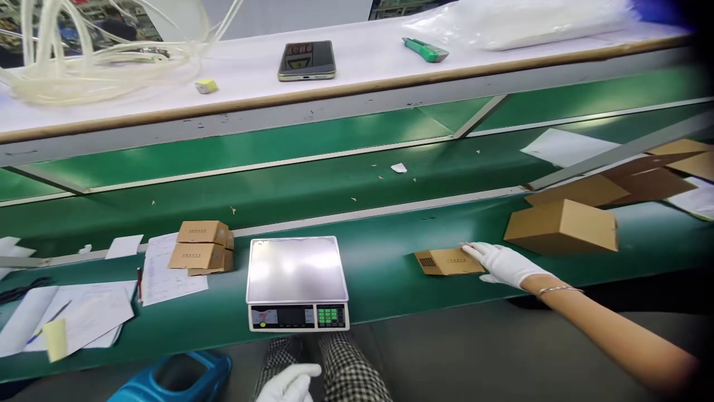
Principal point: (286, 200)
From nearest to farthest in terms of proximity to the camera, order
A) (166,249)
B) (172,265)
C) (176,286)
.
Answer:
(172,265) < (176,286) < (166,249)

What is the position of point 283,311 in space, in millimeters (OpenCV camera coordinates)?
(-7, 394, 472)

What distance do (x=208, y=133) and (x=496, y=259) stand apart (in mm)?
753

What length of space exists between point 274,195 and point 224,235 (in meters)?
0.302

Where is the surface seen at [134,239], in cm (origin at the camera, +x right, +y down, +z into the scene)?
(-61.1, 20.6, 70.8)

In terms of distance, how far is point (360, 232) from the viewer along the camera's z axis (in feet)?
2.091

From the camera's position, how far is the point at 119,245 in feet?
2.288

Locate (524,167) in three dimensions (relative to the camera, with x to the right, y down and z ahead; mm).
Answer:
(1130, -205, 831)

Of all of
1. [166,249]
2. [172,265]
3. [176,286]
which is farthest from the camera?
[166,249]

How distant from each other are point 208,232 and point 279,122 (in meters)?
0.445

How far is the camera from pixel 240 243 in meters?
0.646

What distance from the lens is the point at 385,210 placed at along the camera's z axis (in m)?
0.720

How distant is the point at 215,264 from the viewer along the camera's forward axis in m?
0.511

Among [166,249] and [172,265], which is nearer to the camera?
[172,265]

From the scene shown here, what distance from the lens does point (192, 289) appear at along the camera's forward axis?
22.92 inches

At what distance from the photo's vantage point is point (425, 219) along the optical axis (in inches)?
26.19

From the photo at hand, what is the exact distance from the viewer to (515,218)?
2.236ft

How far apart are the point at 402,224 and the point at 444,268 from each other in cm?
20.3

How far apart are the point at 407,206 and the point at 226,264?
761 mm

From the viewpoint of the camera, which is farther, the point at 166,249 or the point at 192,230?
the point at 166,249

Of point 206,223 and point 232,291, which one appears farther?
point 232,291

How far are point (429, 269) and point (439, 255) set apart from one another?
3.39 inches

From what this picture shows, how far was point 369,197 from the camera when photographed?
76.2 cm
